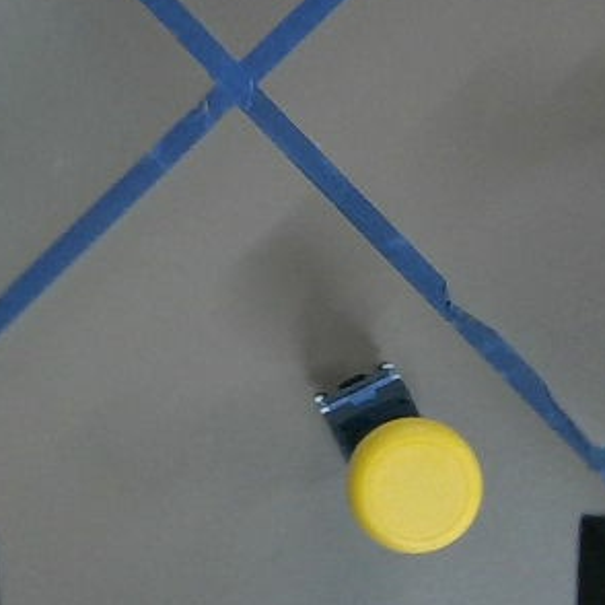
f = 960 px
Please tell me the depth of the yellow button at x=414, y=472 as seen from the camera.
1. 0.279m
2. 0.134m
1
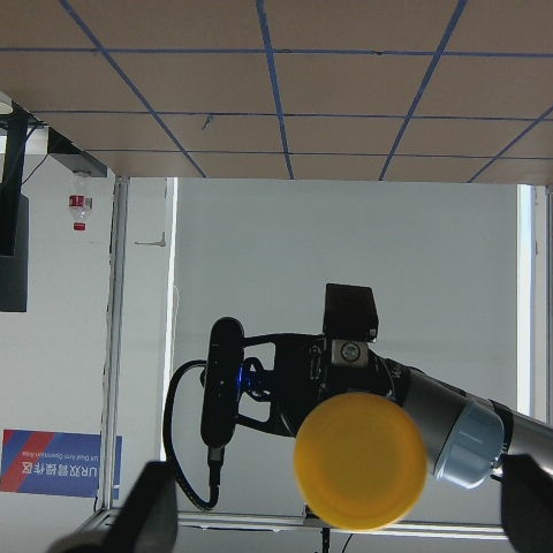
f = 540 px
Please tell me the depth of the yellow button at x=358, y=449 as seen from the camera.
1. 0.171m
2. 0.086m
1
